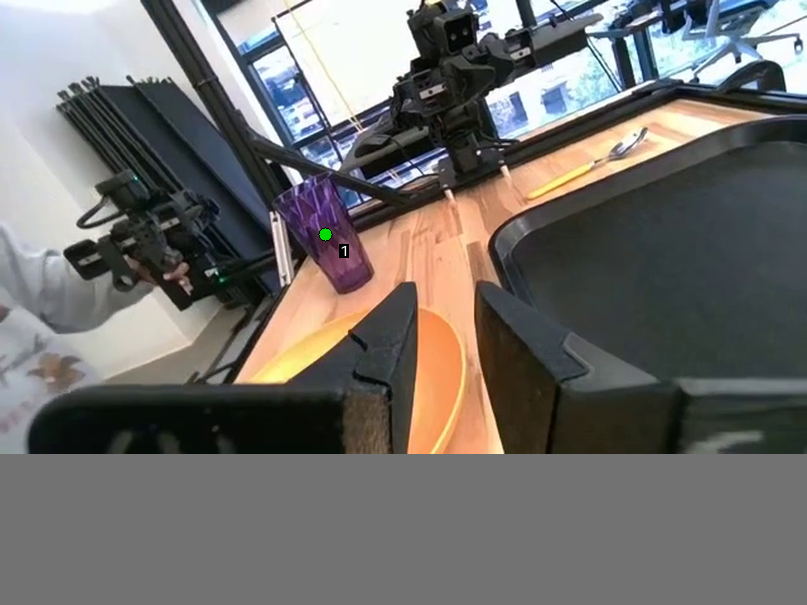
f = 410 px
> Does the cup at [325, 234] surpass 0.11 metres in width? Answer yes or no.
no
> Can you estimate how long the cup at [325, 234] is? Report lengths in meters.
0.165 metres
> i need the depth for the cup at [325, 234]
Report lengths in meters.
0.546 metres
